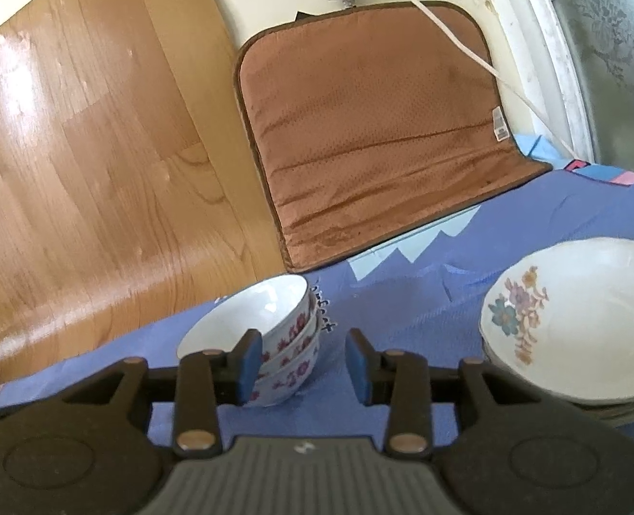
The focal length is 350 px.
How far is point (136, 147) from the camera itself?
411mm

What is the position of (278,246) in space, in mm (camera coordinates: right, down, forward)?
(-50, -14, 463)

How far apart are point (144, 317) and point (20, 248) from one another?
0.249 m

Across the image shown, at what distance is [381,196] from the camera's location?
1.475 feet

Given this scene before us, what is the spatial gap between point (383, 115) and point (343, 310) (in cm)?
27.7

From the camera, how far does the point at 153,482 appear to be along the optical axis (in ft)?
0.140

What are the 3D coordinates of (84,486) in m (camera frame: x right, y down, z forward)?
(-0.035, 0.035, 0.037)

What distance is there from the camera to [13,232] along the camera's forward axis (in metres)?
0.411

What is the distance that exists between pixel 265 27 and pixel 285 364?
41.5cm

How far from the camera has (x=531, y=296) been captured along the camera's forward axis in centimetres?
16.1

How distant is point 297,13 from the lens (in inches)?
15.41

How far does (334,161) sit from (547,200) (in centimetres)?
25.8

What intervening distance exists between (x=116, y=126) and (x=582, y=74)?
67.2 centimetres

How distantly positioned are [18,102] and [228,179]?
35.8 cm

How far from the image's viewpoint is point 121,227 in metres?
0.441

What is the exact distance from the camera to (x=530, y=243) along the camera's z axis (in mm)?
241

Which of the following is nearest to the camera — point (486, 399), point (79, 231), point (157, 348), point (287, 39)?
point (486, 399)

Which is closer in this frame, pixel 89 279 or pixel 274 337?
pixel 274 337

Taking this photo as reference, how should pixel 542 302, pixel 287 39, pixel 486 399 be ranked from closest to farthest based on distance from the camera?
pixel 486 399
pixel 542 302
pixel 287 39

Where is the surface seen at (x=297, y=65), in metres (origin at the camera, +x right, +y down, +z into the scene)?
(-0.022, -0.235, 0.395)

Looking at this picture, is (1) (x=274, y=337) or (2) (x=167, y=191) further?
(2) (x=167, y=191)

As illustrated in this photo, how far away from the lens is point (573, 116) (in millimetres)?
424

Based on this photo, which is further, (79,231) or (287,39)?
(79,231)
